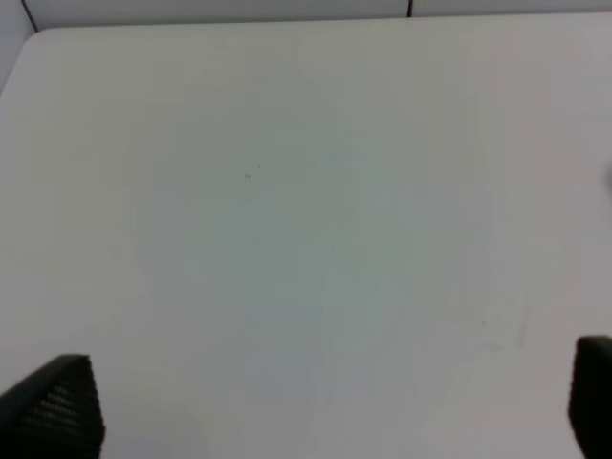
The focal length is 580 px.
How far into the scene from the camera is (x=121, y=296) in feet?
1.303

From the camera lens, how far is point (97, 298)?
396mm

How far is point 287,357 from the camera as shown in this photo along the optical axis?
1.201ft

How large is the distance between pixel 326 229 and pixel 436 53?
0.835 feet

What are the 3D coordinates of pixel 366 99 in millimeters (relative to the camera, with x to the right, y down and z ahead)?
(56, -116, 533)

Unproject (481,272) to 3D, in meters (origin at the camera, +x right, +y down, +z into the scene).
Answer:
(0.123, 0.032, 0.406)

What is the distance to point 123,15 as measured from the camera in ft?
2.014

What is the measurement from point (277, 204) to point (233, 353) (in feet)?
0.426

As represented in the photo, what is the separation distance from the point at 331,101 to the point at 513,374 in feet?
0.943

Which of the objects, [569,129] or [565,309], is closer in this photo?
[565,309]

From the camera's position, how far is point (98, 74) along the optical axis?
56.3 centimetres

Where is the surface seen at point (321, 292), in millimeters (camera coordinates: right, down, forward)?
(11, 45, 397)

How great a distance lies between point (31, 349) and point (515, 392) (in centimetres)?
30.0

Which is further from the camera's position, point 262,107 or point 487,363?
point 262,107

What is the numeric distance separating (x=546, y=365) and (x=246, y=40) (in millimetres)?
419

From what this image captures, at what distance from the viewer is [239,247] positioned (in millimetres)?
423

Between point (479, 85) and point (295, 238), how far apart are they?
24.8 cm

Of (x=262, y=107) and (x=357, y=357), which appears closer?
(x=357, y=357)

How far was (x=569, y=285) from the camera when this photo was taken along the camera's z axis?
0.398 m

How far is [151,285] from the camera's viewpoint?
15.85 inches

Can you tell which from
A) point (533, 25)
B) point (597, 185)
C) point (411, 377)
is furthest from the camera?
point (533, 25)

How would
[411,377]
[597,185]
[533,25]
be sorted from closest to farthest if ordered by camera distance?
[411,377] → [597,185] → [533,25]

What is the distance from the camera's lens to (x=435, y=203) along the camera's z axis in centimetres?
44.9
